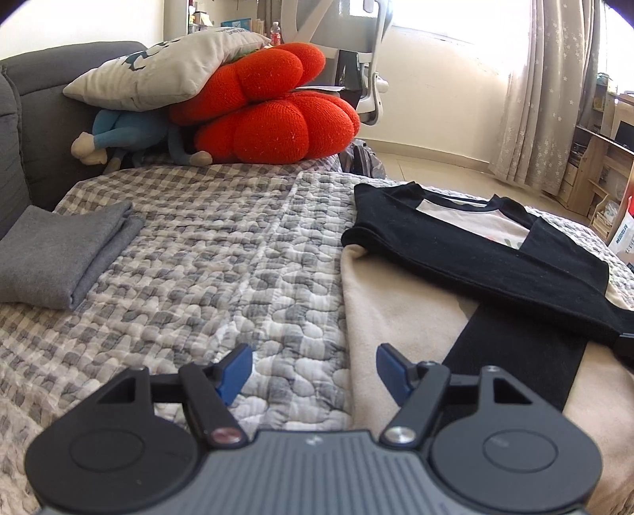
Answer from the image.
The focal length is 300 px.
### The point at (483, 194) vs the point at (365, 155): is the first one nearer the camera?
no

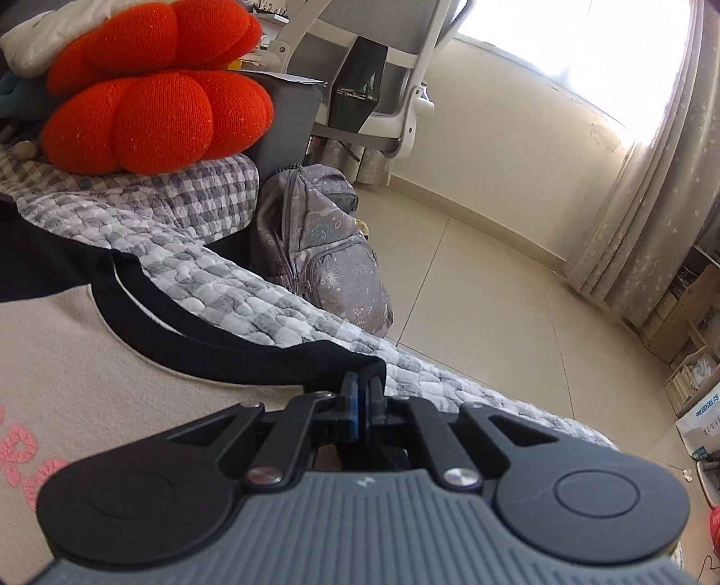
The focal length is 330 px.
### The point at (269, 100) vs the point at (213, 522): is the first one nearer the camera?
no

